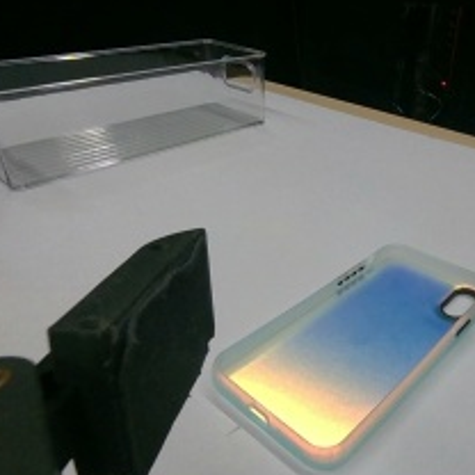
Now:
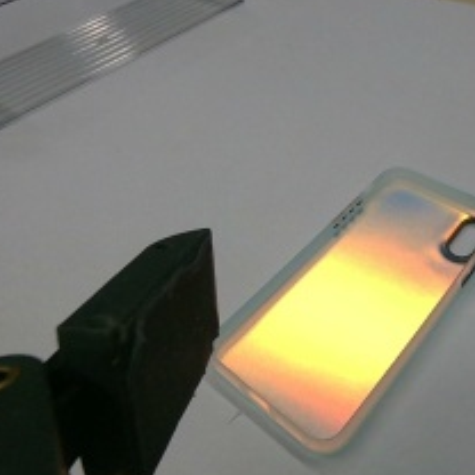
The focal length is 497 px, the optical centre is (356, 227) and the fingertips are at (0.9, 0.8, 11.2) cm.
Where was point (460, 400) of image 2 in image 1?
[457, 427]
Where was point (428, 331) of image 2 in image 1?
[426, 368]
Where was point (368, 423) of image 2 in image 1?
[370, 439]
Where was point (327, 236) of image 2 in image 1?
[331, 291]
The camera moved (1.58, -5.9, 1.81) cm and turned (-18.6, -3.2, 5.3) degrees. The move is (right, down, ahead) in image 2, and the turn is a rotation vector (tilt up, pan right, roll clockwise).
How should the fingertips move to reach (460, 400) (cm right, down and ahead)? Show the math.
Same point in image 1: (457, 427)
Lens distortion: small
With the camera's turn undone = (457, 427) rotated by (18.6, 3.2, -5.3) degrees = (488, 247)
Parallax in y = 247 − 400 = -153 px
Pixels from centre = 247 − 227 = 20 px
Depth = (focal length × move down − pixels from centre × move ahead) / parallax = (497 × (-5.9) − 20 × 1.81) / (-153) = (-2932.3 − 36.2) / (-153) = -2968.5 / (-153) = 19.4 cm
Right of the camera = (x − centre x) × depth / focal length = (460 − 356) × 19.4 / 497 = 4.1 cm
Down from the camera = (y − centre y) × depth / focal length = (400 − 227) × 19.4 / 497 = 6.8 cm
From the fingertips = (right, down, depth) − fingertips = (4.1, 6.8, 19.4) − (0.9, 0.8, 11.2) = (3.2, 6.0, 8.2) cm
Between the fingers? no
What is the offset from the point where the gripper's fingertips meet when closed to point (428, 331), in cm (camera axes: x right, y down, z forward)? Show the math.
Same point in image 1: (426, 368)
Lens distortion: small
With the camera's turn undone = (426, 368) rotated by (18.6, 3.2, -5.3) degrees = (457, 196)
Parallax in y = 196 − 331 = -135 px
Pixels from centre = 196 − 227 = -31 px
Depth = (focal length × move down − pixels from centre × move ahead) / parallax = (497 × (-5.9) − (-31) × 1.81) / (-135) = (-2932.3 − (-56.11)) / (-135) = -2876.19 / (-135) = 21.3 cm
Right of the camera = (x − centre x) × depth / focal length = (428 − 356) × 21.3 / 497 = 3.1 cm
Down from the camera = (y − centre y) × depth / focal length = (331 − 227) × 21.3 / 497 = 4.5 cm
From the fingertips = (right, down, depth) − fingertips = (3.1, 4.5, 21.3) − (0.9, 0.8, 11.2) = (2.2, 3.7, 10.1) cm
Between the fingers? no
